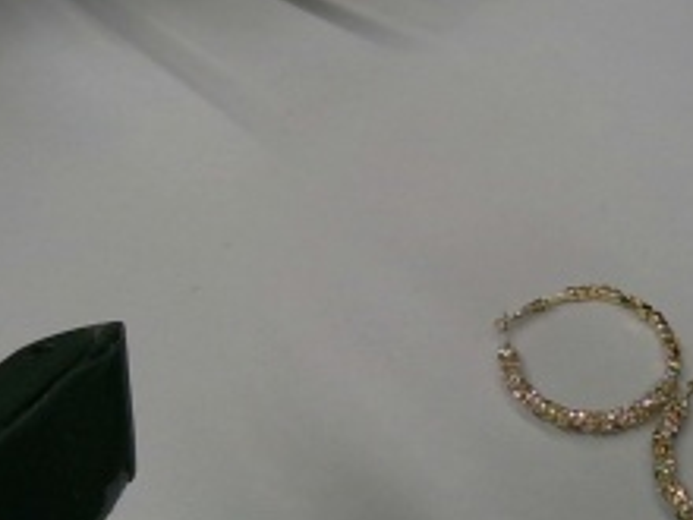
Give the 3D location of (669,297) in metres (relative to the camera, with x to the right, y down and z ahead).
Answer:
(0.082, 0.010, 0.169)

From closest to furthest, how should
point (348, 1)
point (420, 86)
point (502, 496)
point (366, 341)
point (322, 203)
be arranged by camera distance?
point (502, 496) < point (366, 341) < point (322, 203) < point (420, 86) < point (348, 1)

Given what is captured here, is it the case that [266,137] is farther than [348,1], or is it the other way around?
[348,1]

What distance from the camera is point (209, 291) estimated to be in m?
0.216

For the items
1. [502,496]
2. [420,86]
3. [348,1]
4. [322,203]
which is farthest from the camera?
[348,1]

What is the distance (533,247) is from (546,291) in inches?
0.65

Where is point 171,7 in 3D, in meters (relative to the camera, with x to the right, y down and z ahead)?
(-0.089, -0.130, 0.365)

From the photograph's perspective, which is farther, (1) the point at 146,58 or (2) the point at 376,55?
(1) the point at 146,58

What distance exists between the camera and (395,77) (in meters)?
0.268

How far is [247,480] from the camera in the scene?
0.168m

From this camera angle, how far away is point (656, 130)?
21.1 centimetres

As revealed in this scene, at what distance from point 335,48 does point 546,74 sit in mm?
93

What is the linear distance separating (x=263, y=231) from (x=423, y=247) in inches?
2.21

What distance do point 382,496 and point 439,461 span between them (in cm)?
1.5

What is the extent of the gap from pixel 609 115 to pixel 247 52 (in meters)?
0.165

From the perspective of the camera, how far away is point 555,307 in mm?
177

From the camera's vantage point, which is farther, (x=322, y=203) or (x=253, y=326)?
(x=322, y=203)

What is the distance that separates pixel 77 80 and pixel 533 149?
22.7 cm

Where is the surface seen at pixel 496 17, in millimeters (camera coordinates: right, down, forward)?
(61, -98, 280)

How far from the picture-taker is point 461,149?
23.0 centimetres

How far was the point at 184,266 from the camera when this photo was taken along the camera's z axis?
22.8 cm

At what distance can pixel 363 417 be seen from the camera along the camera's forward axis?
0.171 m

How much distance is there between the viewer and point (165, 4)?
1.209ft
